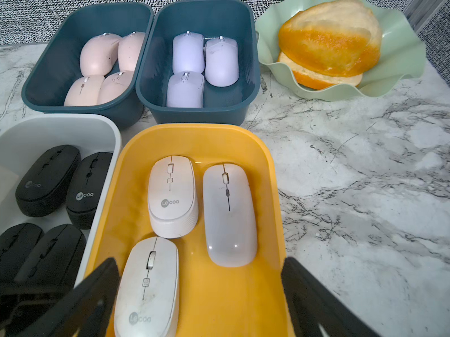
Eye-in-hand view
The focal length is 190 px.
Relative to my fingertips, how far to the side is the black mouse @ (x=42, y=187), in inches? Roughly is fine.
8 in left to line up with the black mouse @ (x=42, y=187).
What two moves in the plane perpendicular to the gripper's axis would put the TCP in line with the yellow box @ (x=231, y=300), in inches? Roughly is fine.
The sideways and vertical offset from the gripper's axis to the yellow box @ (x=231, y=300) is 1 in right and 5 in down.
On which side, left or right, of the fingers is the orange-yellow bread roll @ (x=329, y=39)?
I'd say right.
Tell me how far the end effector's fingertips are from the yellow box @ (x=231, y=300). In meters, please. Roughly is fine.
roughly 0.13 m
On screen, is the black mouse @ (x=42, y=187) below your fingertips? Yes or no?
No.
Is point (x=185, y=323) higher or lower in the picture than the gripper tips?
In the picture, point (x=185, y=323) appears lower than the gripper tips.
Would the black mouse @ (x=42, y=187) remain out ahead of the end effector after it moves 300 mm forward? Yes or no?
No
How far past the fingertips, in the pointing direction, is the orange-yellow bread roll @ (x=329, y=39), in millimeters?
About 238 mm.
